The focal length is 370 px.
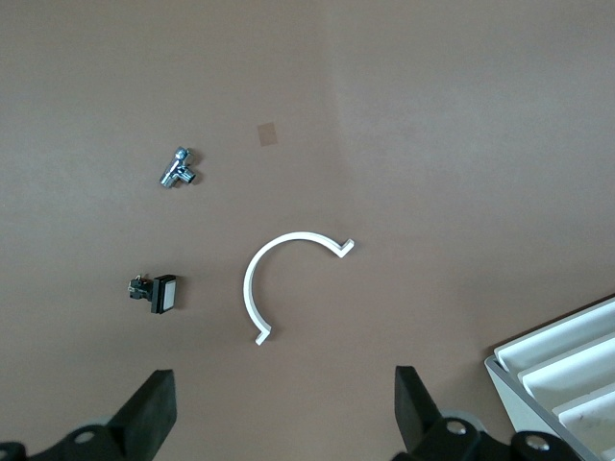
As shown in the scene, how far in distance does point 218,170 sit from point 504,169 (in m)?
0.40

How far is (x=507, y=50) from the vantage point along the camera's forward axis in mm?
505

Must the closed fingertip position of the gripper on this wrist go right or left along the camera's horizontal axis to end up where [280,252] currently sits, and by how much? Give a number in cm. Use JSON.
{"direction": "left", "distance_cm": 3.3}

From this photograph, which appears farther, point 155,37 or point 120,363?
point 120,363

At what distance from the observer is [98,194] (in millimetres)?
530

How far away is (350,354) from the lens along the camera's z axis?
0.55m

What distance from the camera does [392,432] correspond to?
22.02 inches

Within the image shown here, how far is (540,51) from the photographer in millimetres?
504

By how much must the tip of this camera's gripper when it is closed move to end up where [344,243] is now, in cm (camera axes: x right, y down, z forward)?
(5.9, -5.0, 36.8)

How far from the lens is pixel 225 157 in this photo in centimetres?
52.3

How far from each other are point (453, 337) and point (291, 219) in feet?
0.96

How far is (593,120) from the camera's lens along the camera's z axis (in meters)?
0.51

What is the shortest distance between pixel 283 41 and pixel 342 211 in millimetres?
247

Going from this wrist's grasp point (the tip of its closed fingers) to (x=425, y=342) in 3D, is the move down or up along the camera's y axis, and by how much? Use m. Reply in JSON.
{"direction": "down", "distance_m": 0.096}

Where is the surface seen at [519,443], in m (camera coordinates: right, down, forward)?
(0.054, 0.054, 0.096)

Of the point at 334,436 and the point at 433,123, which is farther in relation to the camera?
the point at 334,436

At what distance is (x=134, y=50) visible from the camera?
51.0 centimetres

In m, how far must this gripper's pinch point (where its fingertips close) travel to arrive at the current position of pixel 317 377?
0.42

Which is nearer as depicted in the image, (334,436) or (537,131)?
(537,131)

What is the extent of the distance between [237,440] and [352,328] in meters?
0.25

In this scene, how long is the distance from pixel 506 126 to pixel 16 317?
762 mm

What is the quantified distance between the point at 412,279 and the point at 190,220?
1.081 ft

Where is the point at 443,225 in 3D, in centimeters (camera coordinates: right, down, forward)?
(18.9, -1.4, 52.8)

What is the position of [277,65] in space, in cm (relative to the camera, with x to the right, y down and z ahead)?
(-4.6, -23.3, 51.0)

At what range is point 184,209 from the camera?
531 mm
